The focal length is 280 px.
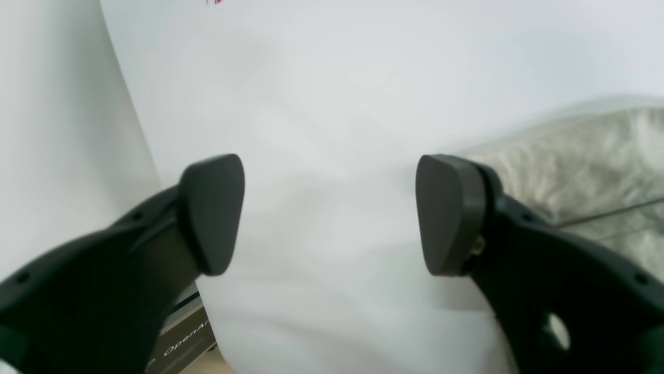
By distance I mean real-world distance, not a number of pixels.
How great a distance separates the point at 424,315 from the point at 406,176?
0.098m

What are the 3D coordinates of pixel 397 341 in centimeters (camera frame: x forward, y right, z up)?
(21.0, 4.5, -11.2)

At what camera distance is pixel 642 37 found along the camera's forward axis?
115 millimetres

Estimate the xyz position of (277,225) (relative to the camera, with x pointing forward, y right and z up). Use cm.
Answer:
(24.3, -5.2, -3.1)

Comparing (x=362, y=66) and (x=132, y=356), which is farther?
(x=362, y=66)

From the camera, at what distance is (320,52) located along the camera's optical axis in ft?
0.614

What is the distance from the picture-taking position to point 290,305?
25.9 centimetres

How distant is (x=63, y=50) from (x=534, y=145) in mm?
589

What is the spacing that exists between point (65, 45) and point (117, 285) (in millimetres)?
540

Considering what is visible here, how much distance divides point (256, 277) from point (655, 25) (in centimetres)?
30.4

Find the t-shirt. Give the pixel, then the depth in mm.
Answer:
(586, 161), 131 mm

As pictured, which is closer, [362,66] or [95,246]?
[95,246]

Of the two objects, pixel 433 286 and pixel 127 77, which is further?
pixel 127 77

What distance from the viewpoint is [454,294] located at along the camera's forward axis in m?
0.181

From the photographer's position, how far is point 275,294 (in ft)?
0.867

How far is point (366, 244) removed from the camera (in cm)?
20.4

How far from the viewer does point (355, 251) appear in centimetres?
21.0

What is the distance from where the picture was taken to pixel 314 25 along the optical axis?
18.6 centimetres
